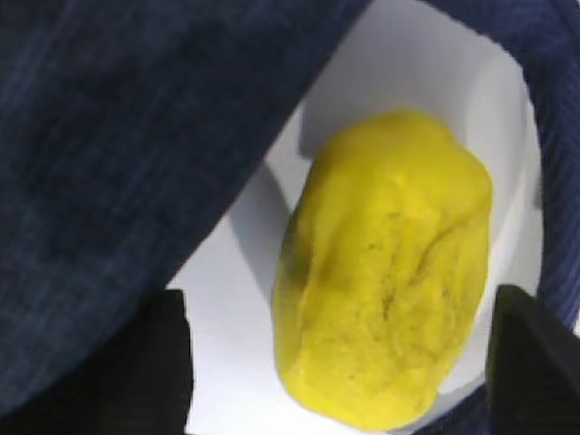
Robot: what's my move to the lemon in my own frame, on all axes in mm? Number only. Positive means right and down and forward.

9, -11, 4

